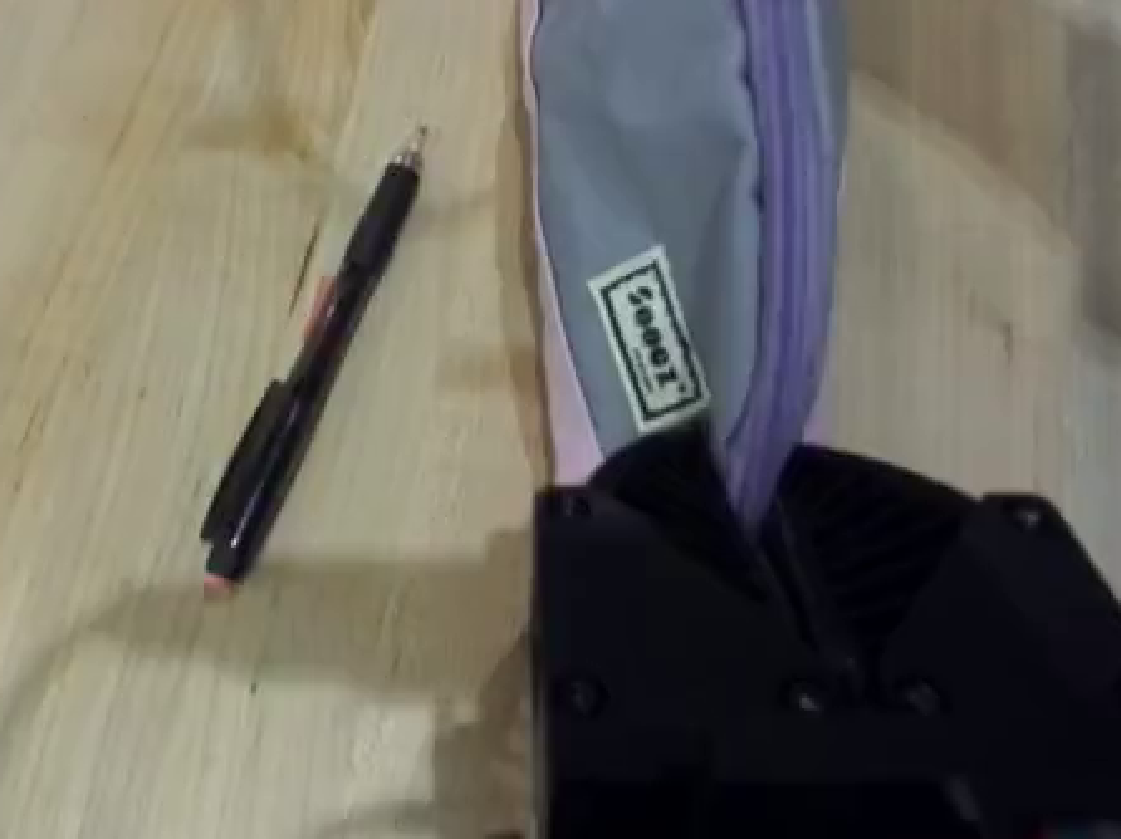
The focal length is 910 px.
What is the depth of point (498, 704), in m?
0.233
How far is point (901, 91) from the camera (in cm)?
30.1
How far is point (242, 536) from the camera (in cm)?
23.4
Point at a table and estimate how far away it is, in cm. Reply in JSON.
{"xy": [23, 438], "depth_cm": 24.7}
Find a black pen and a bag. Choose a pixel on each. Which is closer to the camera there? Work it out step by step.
Black pen: pixel (312, 375), depth ≈ 25.2 cm
Bag: pixel (664, 212), depth ≈ 20.3 cm
Comparison: 20.3 < 25.2
Closer: bag
